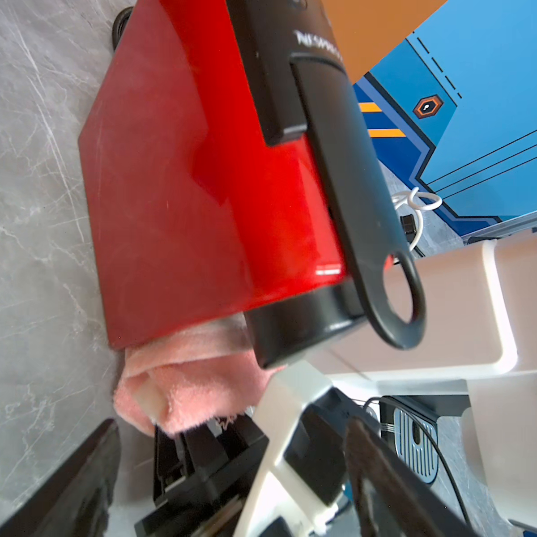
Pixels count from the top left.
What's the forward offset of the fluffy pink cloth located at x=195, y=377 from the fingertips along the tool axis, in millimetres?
60 millimetres.
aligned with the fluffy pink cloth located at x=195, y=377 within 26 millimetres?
No.
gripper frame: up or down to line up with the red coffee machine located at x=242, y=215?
Up.
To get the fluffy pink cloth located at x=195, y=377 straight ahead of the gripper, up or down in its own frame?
Down.
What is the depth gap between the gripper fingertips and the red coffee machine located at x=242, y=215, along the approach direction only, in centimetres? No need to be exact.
4 centimetres.
